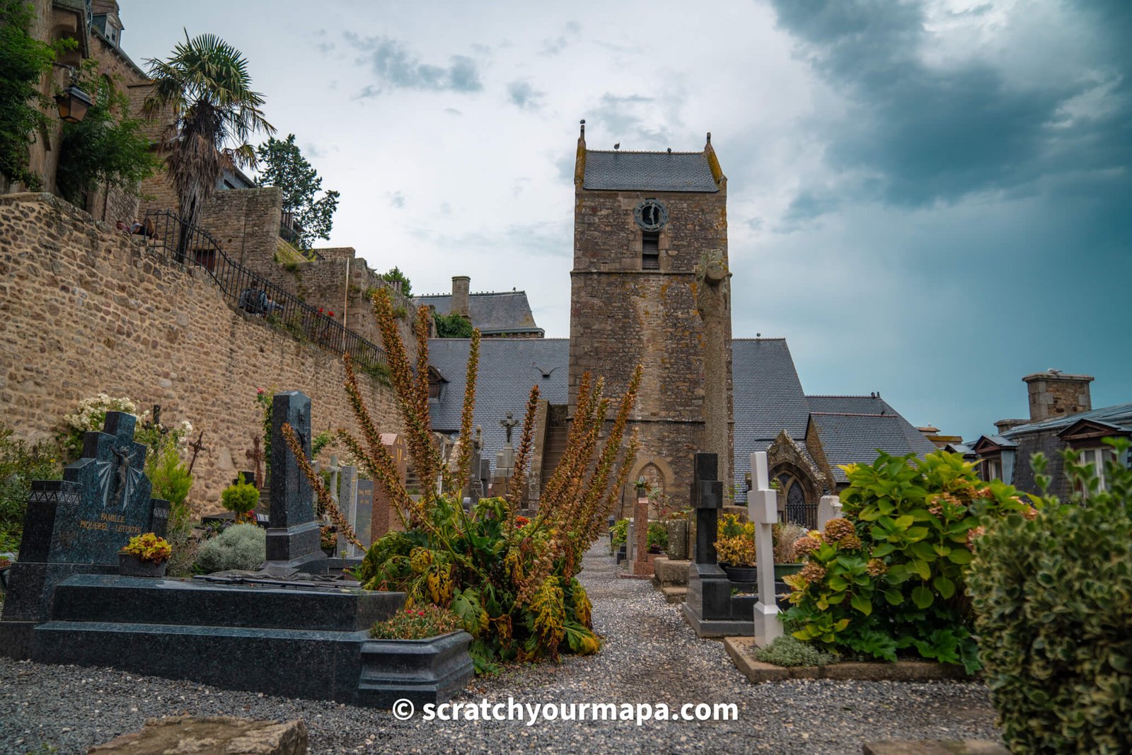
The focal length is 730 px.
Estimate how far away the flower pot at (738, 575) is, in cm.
713.7
